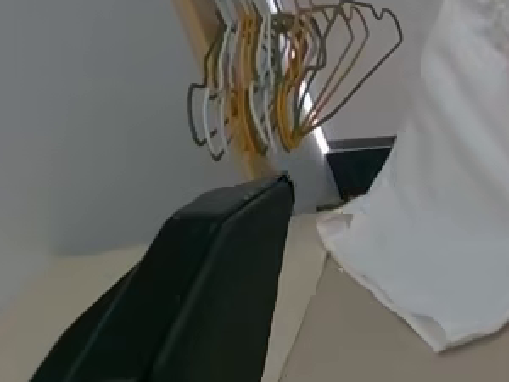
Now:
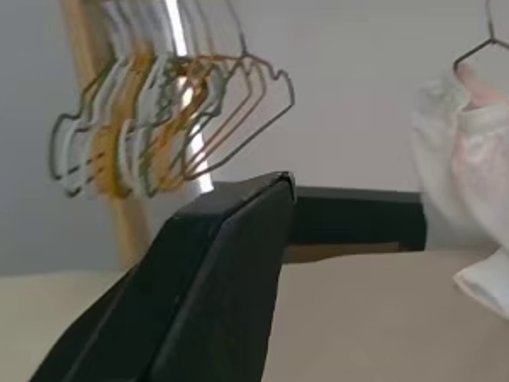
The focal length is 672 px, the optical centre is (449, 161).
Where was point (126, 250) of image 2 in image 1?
hidden
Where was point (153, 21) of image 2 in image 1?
out of view
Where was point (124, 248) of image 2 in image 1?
hidden
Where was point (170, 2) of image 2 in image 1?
out of view
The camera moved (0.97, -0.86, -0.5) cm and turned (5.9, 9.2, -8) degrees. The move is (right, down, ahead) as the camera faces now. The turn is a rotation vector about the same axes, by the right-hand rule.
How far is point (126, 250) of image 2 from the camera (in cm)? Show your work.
Match in image 1: hidden, so can't triangulate
Depth ≈ 78.3 cm
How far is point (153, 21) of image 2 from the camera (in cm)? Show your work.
Match in image 1: out of view, so can't triangulate
Depth ≈ 74.1 cm
